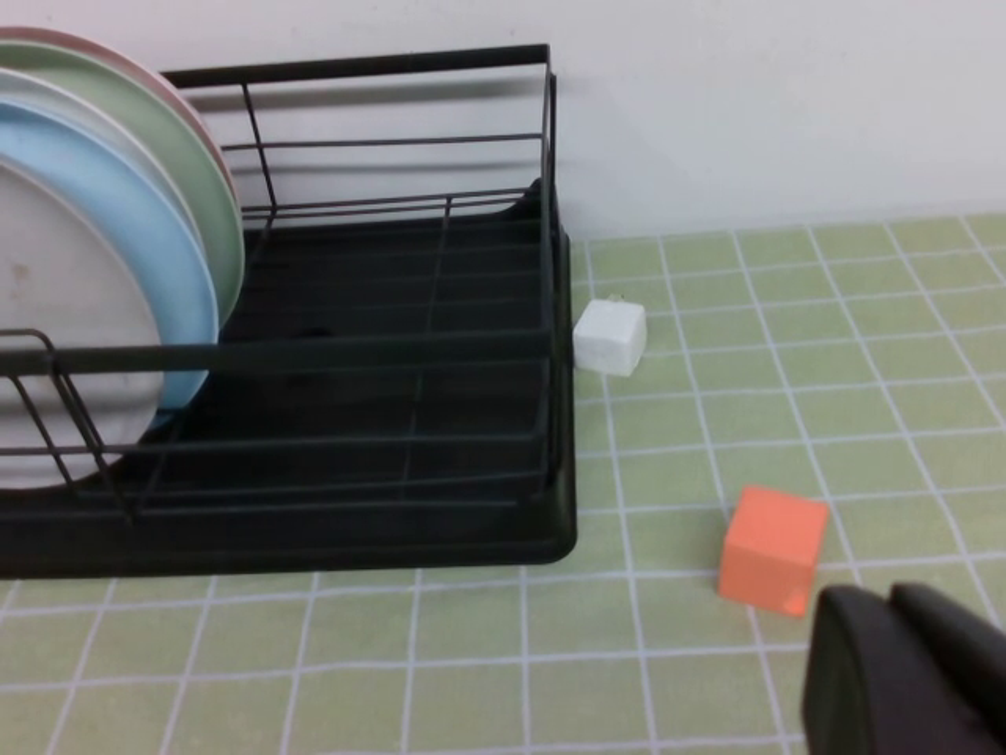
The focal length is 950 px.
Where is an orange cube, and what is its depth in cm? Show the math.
Location: (771, 548)
Edges: (757, 608), (784, 495)
Apparent size = sqrt((784 - 757)**2 + (608 - 495)**2) = 116 px
Physical size ~ 5.0 cm
Distance = focal length * physical size / apparent size = 950 * 5.0 / 116 = 40.9 cm
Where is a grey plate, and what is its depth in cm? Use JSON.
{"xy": [73, 291], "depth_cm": 45.2}
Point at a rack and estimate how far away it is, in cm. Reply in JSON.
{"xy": [395, 354], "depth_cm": 37.6}
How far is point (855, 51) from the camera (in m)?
0.59
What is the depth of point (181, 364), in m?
0.38
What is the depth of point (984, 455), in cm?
47.1
